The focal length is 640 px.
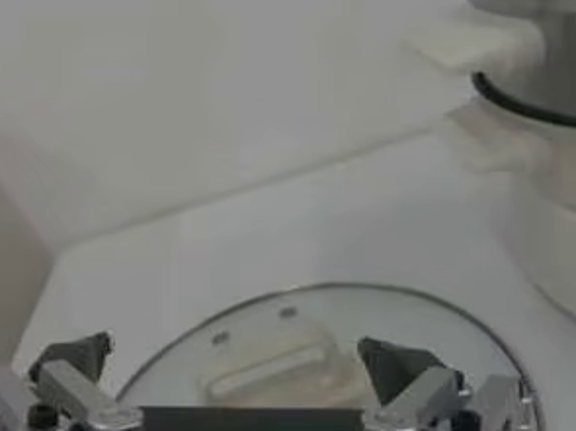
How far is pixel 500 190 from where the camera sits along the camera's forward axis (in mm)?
565

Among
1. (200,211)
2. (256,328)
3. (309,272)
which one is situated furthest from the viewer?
(200,211)

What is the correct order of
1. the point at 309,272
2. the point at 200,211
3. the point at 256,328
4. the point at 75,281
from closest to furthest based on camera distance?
the point at 256,328
the point at 309,272
the point at 75,281
the point at 200,211

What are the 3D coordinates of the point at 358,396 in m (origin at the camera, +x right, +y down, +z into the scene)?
(0.038, 0.101, 0.368)

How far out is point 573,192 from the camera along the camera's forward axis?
0.356 metres

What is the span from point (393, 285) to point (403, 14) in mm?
297

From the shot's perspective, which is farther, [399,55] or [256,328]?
[399,55]

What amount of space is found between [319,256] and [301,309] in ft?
0.238

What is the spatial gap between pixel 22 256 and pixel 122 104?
8.98 inches

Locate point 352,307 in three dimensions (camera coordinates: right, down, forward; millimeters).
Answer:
(46, 67, 486)

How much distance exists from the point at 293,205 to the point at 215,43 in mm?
182

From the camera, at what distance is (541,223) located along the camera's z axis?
398 millimetres

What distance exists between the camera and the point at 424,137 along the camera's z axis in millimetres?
688

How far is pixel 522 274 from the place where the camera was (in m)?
0.471

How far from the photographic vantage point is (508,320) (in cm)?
43.7

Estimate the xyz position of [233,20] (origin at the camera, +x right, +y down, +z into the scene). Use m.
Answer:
(-0.056, -0.195, 0.633)

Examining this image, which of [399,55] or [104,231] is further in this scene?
[104,231]

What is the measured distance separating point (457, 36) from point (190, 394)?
284mm

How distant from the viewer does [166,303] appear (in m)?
0.560

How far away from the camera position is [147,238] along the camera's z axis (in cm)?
67.8

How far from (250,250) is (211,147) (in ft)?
0.491

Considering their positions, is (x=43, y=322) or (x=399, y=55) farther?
(x=399, y=55)

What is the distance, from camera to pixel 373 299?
1.598 ft
